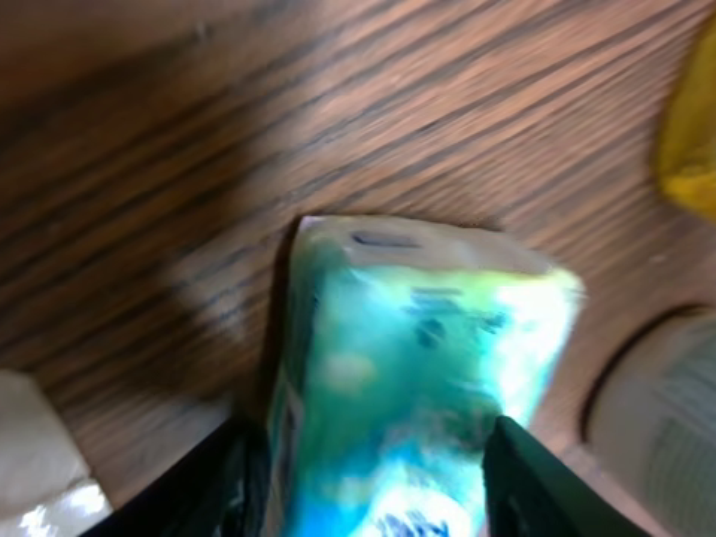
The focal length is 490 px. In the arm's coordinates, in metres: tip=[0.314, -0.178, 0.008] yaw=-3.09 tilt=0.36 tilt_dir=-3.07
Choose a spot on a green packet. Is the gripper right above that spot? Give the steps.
Green packet: pixel (433, 308)
Where the gripper would land: (358, 440)
Offset right in the picture ≈ 0.010 m
Offset up in the picture ≈ 0.033 m
Picture right, in the arm's axes = (cos(yaw), sin(yaw)) = (cos(-3.09), sin(-3.09)) = (-0.999, -0.052)
Picture up, in the arm's axes = (-sin(yaw), cos(yaw)) = (0.052, -0.999)
Move = offset right · picture right + offset up · picture up = 0.010 · (-0.999, -0.052) + 0.033 · (0.052, -0.999) = (-0.008, -0.033) m
Target = tip + move = (0.314, -0.178) + (-0.008, -0.033) = (0.306, -0.211) m
Length of the move = √((-0.008)² + (-0.033)²) = 0.034 m
Lined up (within 0.02 m)? 0.034 ≥ 0.02, so no
